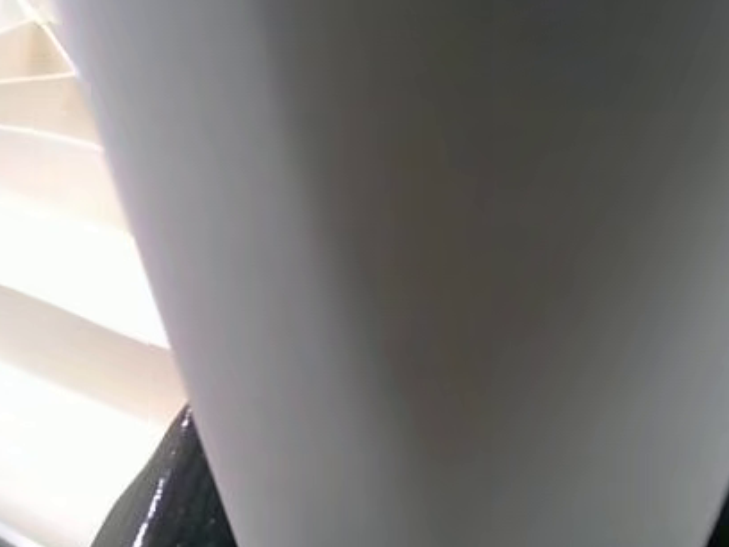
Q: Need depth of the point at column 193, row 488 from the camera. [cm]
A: Around 6 centimetres.
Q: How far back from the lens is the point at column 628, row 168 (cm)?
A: Looks like 5 centimetres.
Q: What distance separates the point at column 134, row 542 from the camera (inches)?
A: Maybe 2 inches.
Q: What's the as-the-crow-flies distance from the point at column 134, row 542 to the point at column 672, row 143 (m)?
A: My estimate is 0.05 metres.
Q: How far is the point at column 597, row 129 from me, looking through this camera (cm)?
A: Roughly 5 centimetres from the viewpoint.
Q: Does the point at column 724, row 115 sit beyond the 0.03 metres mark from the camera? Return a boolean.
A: true
